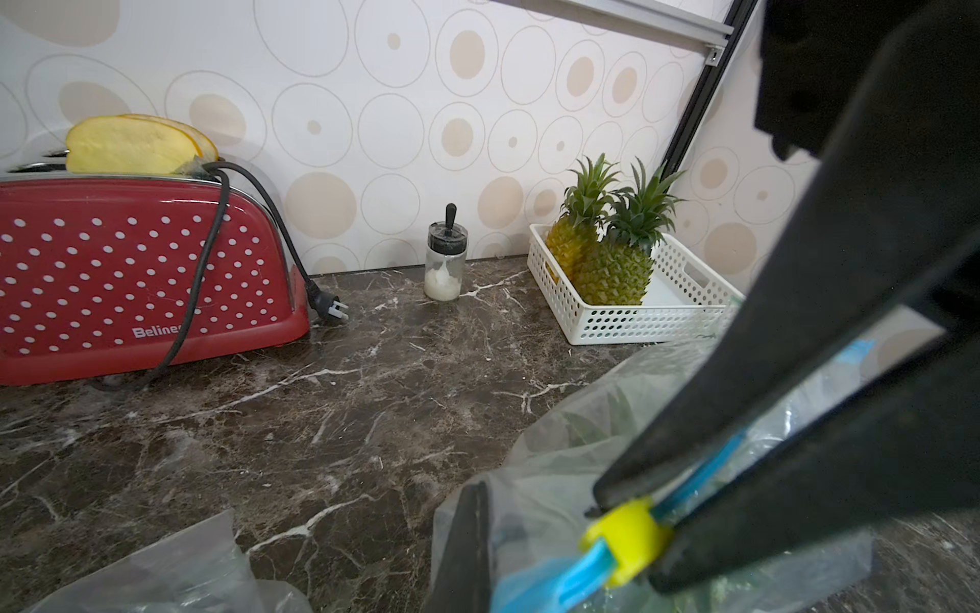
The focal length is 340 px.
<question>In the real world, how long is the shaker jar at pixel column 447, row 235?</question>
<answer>0.152 m</answer>
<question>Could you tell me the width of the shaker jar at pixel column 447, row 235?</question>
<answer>0.060 m</answer>
